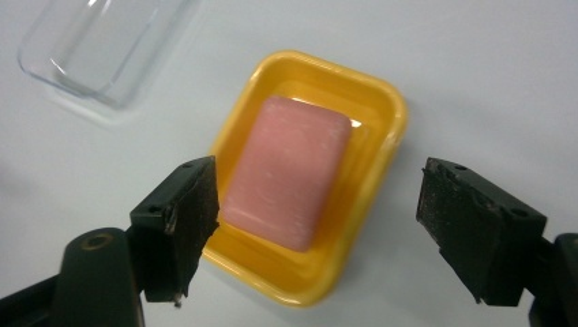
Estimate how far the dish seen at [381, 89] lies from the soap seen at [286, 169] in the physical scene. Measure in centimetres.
6.8 centimetres.
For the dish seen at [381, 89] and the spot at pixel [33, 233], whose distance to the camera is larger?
The spot at pixel [33, 233].
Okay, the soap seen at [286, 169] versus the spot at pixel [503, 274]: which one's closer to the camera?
The spot at pixel [503, 274].
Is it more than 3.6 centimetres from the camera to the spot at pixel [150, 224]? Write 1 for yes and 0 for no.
1
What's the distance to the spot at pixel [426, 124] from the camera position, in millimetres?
188 millimetres.
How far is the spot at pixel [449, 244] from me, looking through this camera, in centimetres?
8.5 centimetres.
